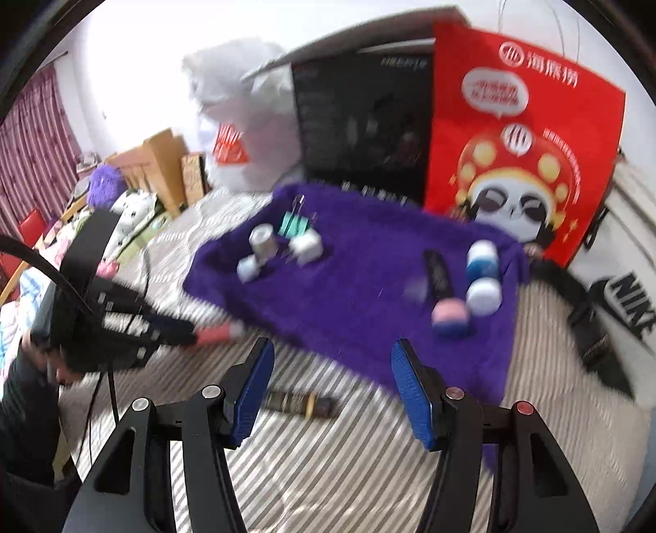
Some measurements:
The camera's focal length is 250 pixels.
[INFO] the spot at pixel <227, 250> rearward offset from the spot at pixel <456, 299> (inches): 1.8
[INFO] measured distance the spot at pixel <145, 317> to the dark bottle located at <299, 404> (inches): 7.0
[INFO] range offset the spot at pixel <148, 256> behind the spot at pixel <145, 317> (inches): 6.4
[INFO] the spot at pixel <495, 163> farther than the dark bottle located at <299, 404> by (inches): 1.4
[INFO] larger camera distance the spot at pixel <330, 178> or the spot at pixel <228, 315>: spot at pixel <330, 178>
